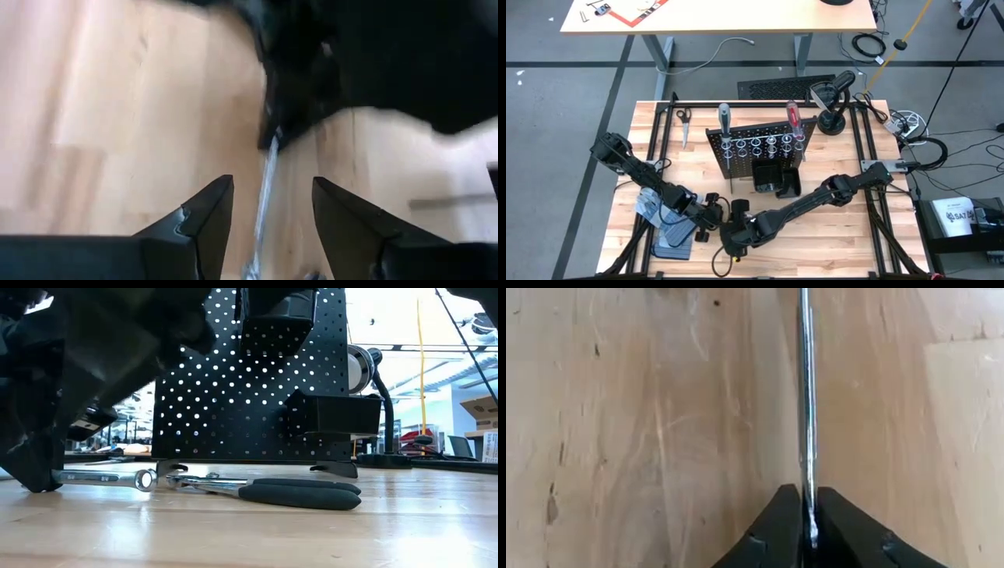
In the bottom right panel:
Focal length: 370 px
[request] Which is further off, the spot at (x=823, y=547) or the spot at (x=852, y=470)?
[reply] spot at (x=852, y=470)
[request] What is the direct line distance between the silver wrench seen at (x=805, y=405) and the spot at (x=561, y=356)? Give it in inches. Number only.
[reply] 2.9
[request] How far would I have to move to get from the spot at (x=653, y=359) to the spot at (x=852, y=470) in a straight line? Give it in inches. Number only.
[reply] 2.7
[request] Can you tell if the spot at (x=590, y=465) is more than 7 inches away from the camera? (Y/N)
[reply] N
